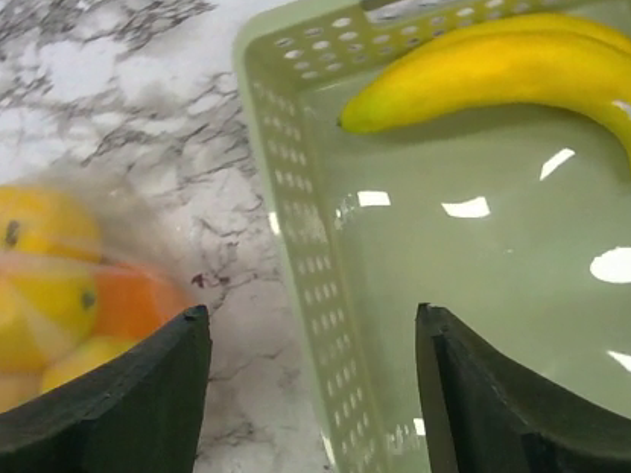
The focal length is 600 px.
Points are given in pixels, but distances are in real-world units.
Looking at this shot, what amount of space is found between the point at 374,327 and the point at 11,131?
276 mm

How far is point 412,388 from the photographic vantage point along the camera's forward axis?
339 mm

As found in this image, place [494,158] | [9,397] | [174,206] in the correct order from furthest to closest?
[174,206]
[494,158]
[9,397]

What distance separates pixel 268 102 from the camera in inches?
11.87

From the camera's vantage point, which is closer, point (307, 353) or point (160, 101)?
point (307, 353)

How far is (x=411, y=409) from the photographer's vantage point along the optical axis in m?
0.34

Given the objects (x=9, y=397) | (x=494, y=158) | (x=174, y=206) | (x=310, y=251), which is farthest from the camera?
(x=174, y=206)

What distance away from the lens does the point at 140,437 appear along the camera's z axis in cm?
9.7

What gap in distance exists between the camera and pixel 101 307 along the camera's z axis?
27.0cm

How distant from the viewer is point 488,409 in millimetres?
82

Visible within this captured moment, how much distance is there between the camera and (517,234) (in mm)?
326

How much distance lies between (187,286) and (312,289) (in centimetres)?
11.5

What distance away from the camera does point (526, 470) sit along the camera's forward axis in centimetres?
6.3

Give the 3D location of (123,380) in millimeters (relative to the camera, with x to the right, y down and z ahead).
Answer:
(-31, 23, 97)

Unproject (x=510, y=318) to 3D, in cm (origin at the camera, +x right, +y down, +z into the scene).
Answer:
(10.8, 4.6, 32.7)

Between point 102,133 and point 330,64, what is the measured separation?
0.16 m

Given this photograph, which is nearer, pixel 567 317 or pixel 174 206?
pixel 567 317

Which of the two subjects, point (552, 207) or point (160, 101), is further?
point (160, 101)

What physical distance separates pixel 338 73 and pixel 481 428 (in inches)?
11.15

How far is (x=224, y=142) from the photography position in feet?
1.22

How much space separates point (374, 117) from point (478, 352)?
0.20 metres

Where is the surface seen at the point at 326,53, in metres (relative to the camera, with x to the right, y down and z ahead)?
(0.006, -0.095, 0.312)

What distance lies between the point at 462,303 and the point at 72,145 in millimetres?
269
